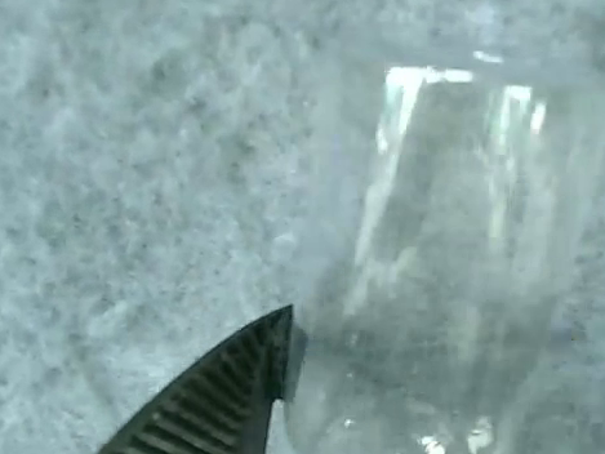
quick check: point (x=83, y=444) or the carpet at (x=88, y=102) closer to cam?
carpet at (x=88, y=102)
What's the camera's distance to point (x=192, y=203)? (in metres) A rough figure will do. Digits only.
0.13
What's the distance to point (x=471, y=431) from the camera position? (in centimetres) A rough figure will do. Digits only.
12
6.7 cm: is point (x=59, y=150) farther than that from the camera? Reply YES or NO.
YES
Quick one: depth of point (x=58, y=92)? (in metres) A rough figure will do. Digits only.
0.13
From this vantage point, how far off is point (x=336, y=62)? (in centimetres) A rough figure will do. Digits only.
11
